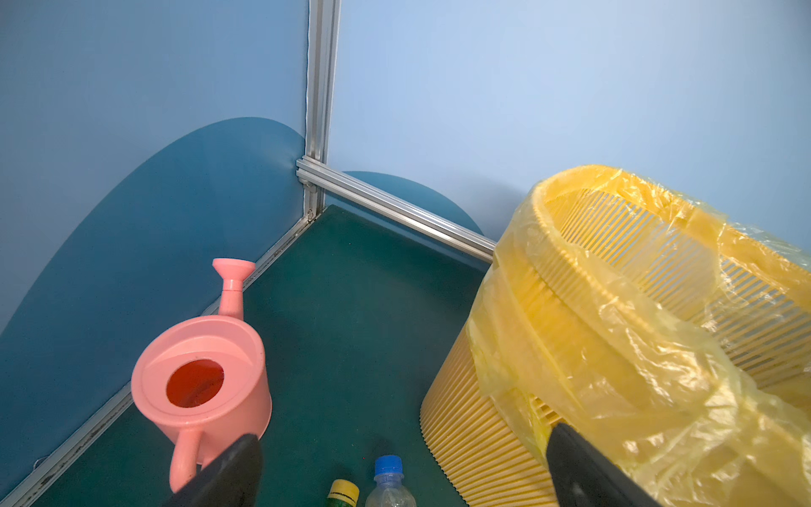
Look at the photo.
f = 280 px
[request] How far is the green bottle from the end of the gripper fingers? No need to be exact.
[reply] Estimated at 25 cm.
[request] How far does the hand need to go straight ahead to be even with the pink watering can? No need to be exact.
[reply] Approx. 12 cm.
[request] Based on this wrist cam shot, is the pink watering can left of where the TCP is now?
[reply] Yes.
